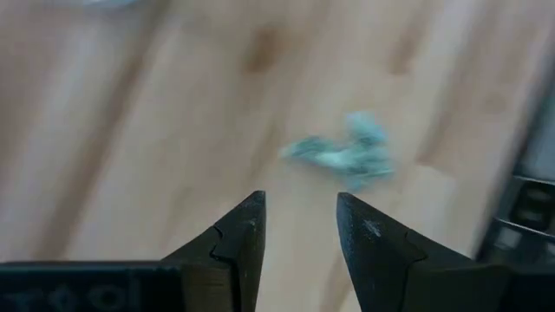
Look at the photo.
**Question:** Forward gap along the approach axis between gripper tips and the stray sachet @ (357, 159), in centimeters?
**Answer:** 10.9 cm

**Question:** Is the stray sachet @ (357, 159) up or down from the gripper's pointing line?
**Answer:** down

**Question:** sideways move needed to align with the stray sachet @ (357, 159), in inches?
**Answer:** 2.0 in to the right

